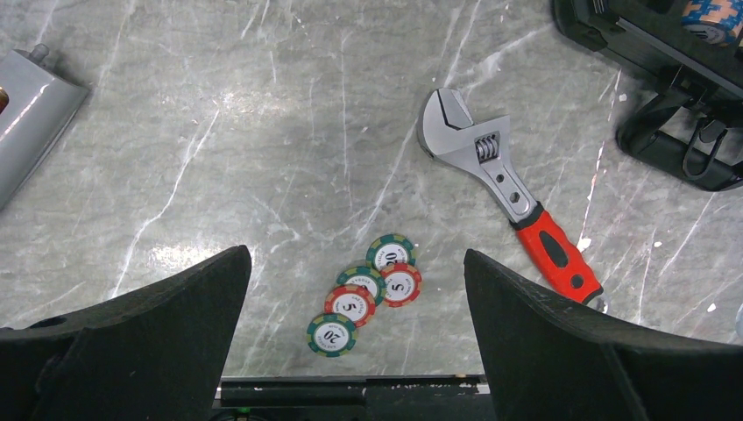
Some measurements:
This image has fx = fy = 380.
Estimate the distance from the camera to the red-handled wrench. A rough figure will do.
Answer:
28 cm
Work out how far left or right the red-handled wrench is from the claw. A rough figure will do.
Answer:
Right 8 cm
